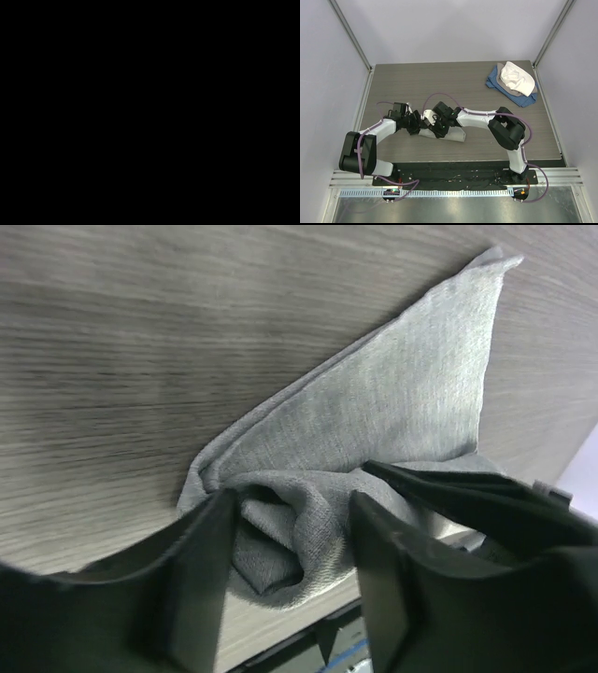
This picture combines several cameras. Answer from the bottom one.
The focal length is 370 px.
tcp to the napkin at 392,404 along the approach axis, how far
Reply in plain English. 2.5 in in the pointing direction.
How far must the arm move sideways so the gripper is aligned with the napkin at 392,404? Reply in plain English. Estimate: 2.1 in to the right.
